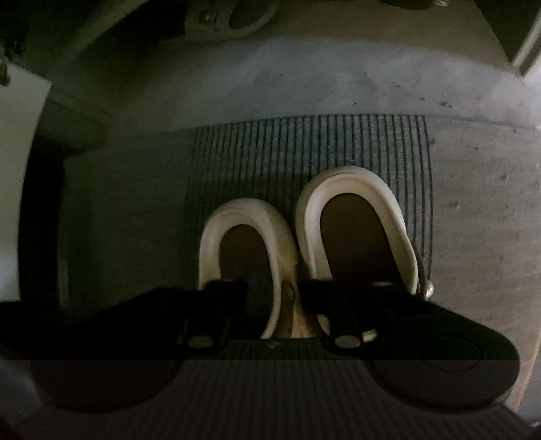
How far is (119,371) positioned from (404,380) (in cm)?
6.6

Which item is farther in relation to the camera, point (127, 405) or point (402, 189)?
point (402, 189)

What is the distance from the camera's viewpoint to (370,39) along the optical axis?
0.247 m

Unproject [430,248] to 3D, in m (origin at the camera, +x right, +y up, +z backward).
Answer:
(0.148, -0.027, -0.207)

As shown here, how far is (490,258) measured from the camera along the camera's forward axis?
0.184 meters

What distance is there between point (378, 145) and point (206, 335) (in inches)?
9.30

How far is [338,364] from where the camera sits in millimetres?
51

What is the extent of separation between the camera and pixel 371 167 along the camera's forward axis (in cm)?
23.1

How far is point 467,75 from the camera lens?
0.665 feet

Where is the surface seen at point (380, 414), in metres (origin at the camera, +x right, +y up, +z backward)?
(0.021, -0.038, -0.035)

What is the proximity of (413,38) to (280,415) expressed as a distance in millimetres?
379

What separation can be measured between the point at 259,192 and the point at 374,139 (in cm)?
13.2

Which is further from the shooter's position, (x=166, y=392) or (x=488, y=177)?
(x=488, y=177)

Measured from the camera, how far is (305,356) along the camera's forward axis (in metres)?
0.056

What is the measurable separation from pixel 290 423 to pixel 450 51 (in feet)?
1.256

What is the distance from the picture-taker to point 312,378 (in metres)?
0.047

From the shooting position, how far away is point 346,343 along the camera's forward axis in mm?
59

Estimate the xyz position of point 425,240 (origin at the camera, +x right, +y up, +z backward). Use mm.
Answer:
(143, -19, -209)

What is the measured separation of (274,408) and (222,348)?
24 mm

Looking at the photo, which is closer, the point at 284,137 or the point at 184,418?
the point at 184,418

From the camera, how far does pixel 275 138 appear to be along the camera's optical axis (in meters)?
0.265
